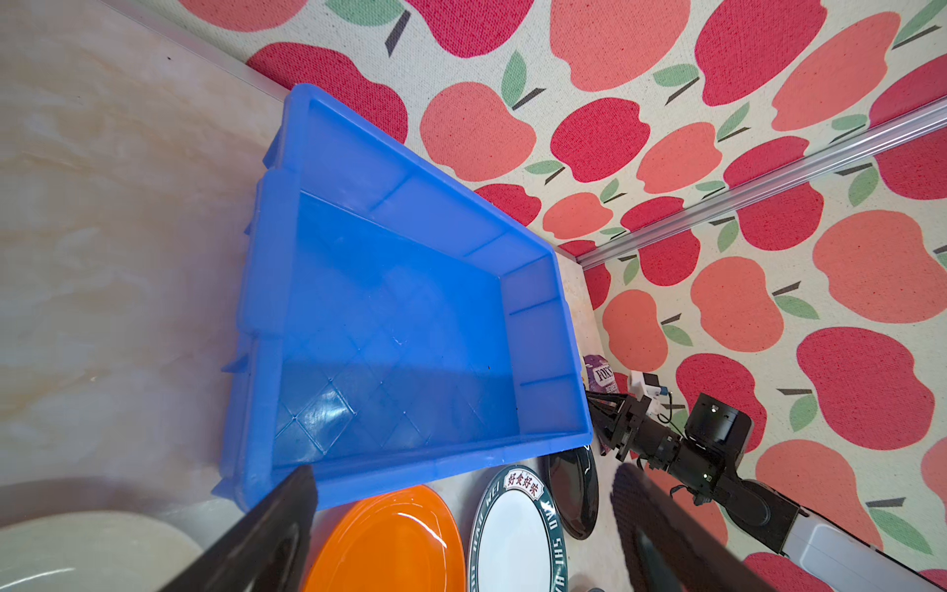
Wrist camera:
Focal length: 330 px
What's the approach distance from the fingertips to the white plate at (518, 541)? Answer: 15.7 centimetres
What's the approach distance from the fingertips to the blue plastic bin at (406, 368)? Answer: 20.1 centimetres
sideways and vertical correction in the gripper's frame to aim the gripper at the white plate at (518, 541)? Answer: right: 6.2 centimetres / down: 32.5 centimetres
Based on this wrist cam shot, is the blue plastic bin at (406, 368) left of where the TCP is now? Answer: yes
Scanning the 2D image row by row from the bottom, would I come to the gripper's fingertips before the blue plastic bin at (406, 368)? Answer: yes
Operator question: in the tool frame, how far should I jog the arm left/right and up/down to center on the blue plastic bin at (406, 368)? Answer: left: 5.7 centimetres / down: 12.6 centimetres
